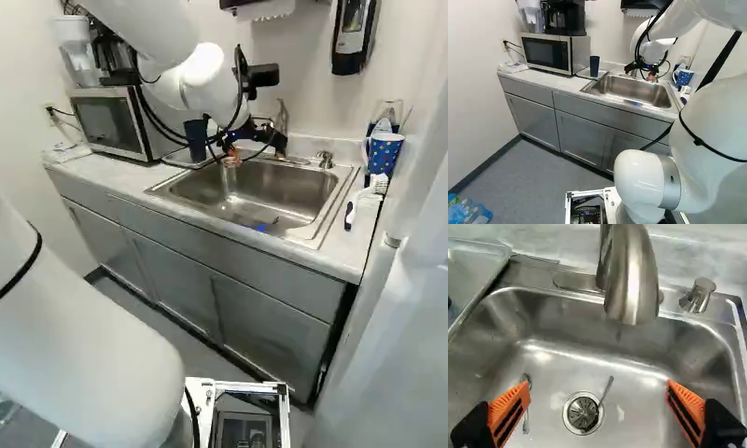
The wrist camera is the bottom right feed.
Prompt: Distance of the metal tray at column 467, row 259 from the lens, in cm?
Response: 44.7 cm

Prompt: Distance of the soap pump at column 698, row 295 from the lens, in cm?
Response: 35.0 cm

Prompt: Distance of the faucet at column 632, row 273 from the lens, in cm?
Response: 14.9 cm

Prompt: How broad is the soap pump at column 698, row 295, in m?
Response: 0.044 m

